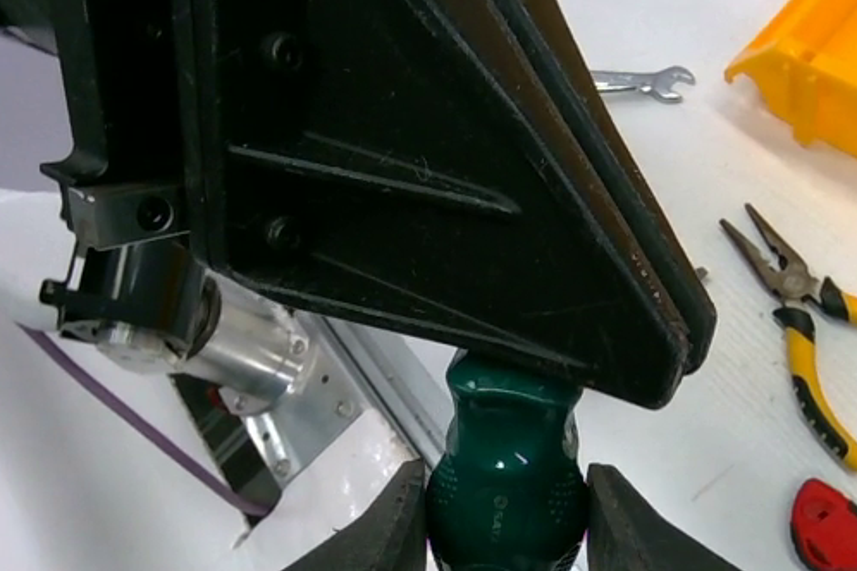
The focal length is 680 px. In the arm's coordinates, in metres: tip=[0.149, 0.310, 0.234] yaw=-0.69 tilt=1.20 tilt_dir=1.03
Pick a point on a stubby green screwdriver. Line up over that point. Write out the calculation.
Stubby green screwdriver: pixel (505, 509)
Going straight down, the gripper lands at: (507, 482)
Gap right in the picture ≈ 0.008 m
Gap up in the picture ≈ -0.009 m
Picture right, in the arm's axes = (cos(yaw), sin(yaw)) = (cos(-0.69), sin(-0.69)) = (0.771, -0.637)
Picture up, in the arm's axes = (-sin(yaw), cos(yaw)) = (0.637, 0.771)
Move = gap right × picture right + gap up × picture up = 0.008 × (0.771, -0.637) + (-0.009) × (0.637, 0.771) = (0.000, -0.012) m
Target = tip + move = (0.149, 0.310) + (0.000, -0.012) = (0.149, 0.298) m
Distance to move = √(0.000² + (-0.012)²) = 0.012 m
Lined up before the move (within 0.02 m)? 0.012 < 0.02, so yes
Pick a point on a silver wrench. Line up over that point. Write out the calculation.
Silver wrench: pixel (642, 81)
Going straight down, the gripper lands at: (507, 482)
Gap right in the picture ≈ 0.008 m
Gap up in the picture ≈ 0.305 m
Picture right, in the arm's axes = (cos(yaw), sin(yaw)) = (cos(-0.69), sin(-0.69)) = (0.771, -0.637)
Picture up, in the arm's axes = (-sin(yaw), cos(yaw)) = (0.637, 0.771)
Move = gap right × picture right + gap up × picture up = 0.008 × (0.771, -0.637) + 0.305 × (0.637, 0.771) = (0.200, 0.230) m
Target = tip + move = (0.149, 0.310) + (0.200, 0.230) = (0.349, 0.540) m
Distance to move = √(0.200² + 0.230²) = 0.305 m
Lined up before the move (within 0.02 m)? 0.305 ≥ 0.02, so no
